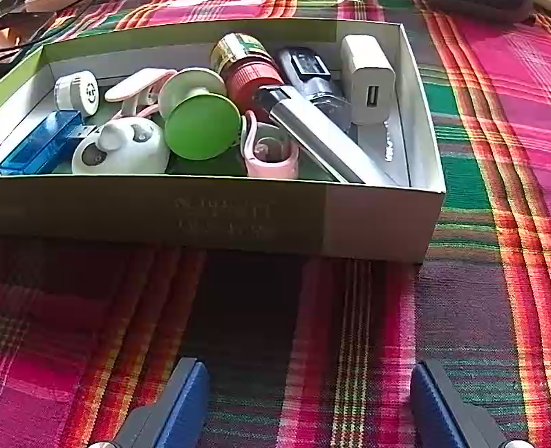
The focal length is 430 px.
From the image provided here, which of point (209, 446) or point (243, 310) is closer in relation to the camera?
point (209, 446)

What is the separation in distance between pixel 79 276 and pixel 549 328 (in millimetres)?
175

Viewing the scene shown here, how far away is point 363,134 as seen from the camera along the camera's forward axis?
0.197 metres

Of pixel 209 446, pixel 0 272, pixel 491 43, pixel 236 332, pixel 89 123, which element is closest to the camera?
pixel 209 446

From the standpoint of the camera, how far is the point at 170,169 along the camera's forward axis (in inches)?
7.39

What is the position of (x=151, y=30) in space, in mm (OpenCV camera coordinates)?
(-78, -121, 238)

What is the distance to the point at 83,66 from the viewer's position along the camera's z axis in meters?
0.257

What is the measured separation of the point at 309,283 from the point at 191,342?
4.5 centimetres

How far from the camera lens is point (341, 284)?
0.143 meters

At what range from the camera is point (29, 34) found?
0.358 metres

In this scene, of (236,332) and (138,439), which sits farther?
(236,332)

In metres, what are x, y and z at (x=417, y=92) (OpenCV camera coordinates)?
(0.060, -0.057, 0.170)

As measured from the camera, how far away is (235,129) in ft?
0.599

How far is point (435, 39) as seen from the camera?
0.955ft

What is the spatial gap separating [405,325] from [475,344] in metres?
0.025

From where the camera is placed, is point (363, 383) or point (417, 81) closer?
point (363, 383)

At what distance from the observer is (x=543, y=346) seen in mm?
118

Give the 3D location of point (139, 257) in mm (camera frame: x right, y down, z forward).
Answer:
(-52, 12, 156)

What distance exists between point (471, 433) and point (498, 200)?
12.2 centimetres

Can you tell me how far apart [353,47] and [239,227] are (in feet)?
0.371

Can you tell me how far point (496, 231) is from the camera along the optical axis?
6.06 inches

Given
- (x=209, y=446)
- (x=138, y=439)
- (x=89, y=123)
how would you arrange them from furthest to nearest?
(x=89, y=123) > (x=209, y=446) > (x=138, y=439)

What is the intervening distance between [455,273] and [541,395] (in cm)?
5.4
